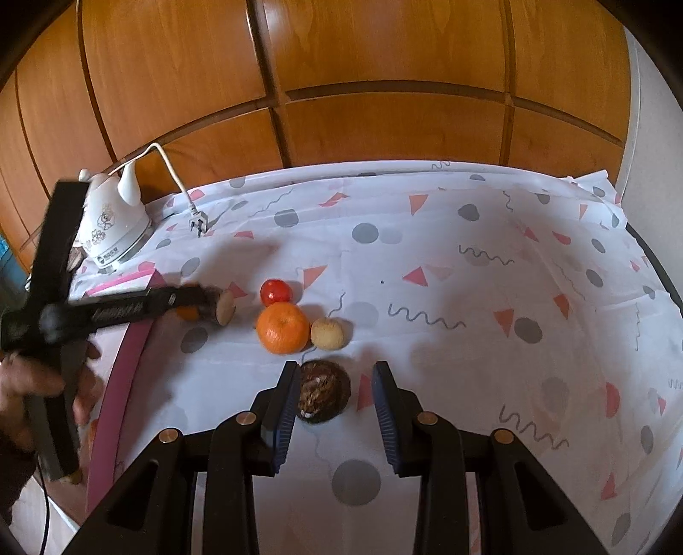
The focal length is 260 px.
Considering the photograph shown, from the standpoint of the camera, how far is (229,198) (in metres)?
0.408

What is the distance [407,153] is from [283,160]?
20.7 cm

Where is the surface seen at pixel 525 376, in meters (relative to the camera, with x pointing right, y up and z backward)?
(0.148, -0.062, -0.160)

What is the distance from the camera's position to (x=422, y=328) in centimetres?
20.6

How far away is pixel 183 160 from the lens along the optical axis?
1.236ft

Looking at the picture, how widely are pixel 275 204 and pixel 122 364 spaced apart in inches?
11.59

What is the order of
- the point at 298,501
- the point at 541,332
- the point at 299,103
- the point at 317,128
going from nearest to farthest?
the point at 298,501 → the point at 541,332 → the point at 299,103 → the point at 317,128

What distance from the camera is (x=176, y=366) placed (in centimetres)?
19.9

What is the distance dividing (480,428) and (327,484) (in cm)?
10.7

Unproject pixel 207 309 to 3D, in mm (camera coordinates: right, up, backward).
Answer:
(-111, -10, -208)

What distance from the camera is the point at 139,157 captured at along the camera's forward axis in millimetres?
355

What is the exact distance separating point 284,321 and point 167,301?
89 mm

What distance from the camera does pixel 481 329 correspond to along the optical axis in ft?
0.644

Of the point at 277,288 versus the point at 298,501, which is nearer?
the point at 298,501

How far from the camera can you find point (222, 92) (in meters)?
0.291

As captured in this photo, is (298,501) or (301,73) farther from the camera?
(301,73)

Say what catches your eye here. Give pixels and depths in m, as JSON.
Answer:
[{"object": "dark fruit", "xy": [322, 392], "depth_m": 0.157}]

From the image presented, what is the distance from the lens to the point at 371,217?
0.307 m
